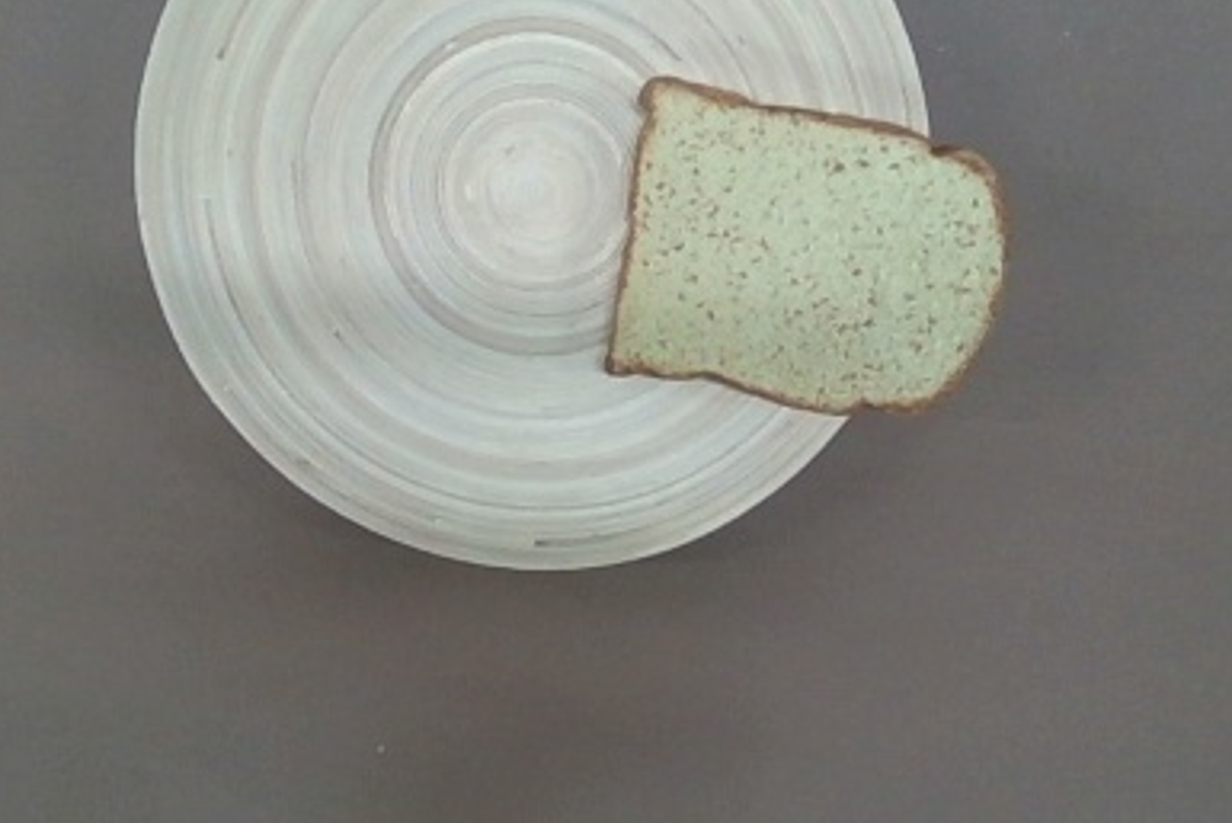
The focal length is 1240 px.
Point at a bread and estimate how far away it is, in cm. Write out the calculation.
Position in the image: (814, 257)
Edge pixels: (631, 223), (996, 291)
Size in the image = sqrt((996 - 631)^2 + (291 - 223)^2) = 371 px
Real size: about 13.9 cm
Depth = focal length * real size / size in the image = 1240 * 13.9 / 371 = 46.5 cm
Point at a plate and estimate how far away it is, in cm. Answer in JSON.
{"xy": [417, 27], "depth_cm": 47.4}
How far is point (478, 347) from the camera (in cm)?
51.7
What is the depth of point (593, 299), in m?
0.512
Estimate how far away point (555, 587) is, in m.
0.569
